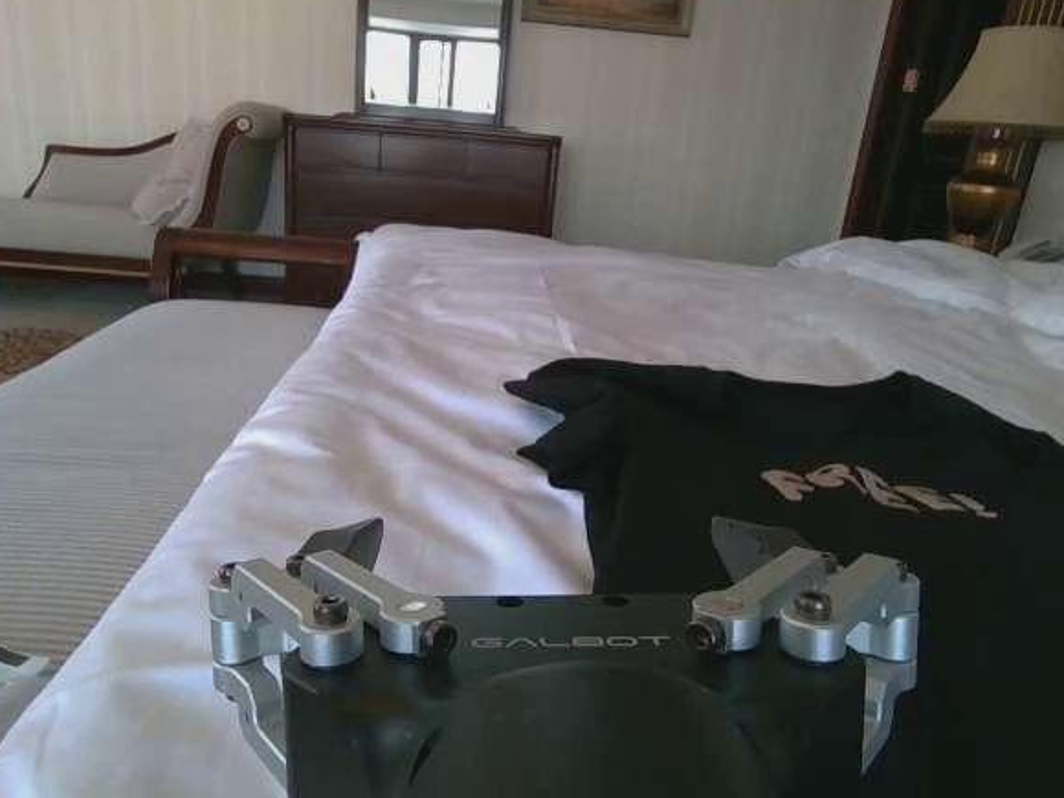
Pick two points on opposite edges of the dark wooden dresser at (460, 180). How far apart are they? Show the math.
Physical size ≈ 112.5 cm
Opposite edges: (287, 175), (555, 183)
Apparent size = √((555 - 287)² + (183 - 175)²) = 268 px
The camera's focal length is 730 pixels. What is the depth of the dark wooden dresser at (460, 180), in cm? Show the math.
Depth = focal length × physical size / apparent size = 730 × 112.5 / 268 = 306.4 cm
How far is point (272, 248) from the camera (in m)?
1.647
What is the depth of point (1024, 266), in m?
1.559
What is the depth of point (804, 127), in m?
3.561
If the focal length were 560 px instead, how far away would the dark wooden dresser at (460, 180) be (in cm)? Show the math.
Depth = focal length × physical size / apparent size = 560 × 112.5 / 268 = 235.1 cm
